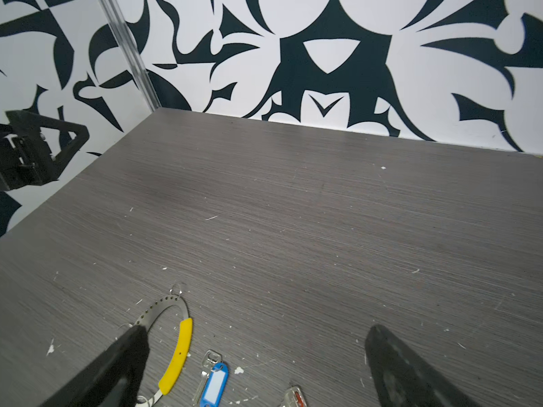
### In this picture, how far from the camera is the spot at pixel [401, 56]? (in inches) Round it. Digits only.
18

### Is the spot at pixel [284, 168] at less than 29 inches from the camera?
Yes

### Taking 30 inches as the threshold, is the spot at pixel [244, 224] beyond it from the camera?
No

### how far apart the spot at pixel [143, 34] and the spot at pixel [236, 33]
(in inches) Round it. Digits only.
12

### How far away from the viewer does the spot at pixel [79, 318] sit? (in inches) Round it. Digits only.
13

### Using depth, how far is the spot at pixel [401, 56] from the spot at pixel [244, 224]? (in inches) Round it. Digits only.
17

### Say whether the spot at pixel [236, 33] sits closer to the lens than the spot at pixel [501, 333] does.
No

